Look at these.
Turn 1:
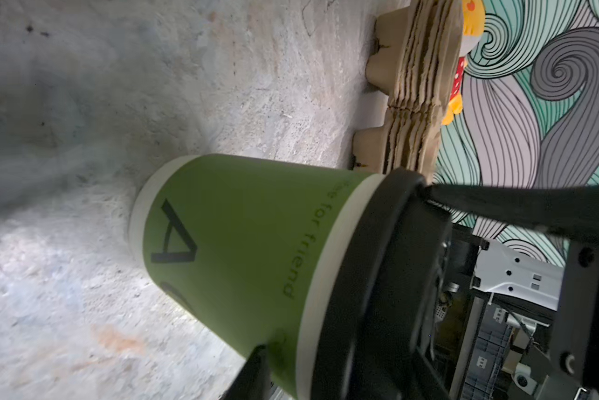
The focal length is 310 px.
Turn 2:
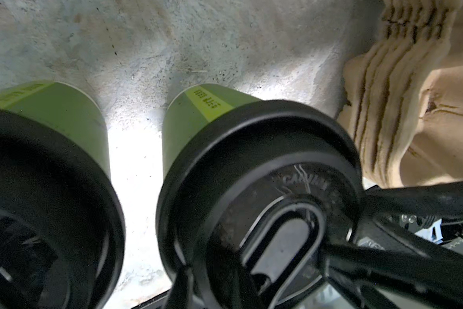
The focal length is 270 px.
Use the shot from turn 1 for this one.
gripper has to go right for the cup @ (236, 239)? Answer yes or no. no
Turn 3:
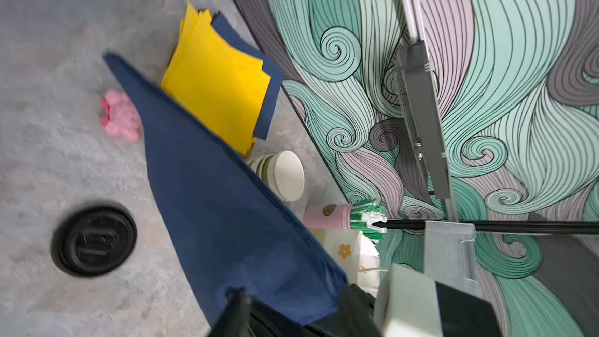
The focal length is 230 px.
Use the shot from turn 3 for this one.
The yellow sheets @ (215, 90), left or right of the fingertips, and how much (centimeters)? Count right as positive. -15.3
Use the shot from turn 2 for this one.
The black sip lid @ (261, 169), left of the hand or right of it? right
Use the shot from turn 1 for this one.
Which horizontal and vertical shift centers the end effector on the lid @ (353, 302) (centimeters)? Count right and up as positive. [+0.7, +2.7]
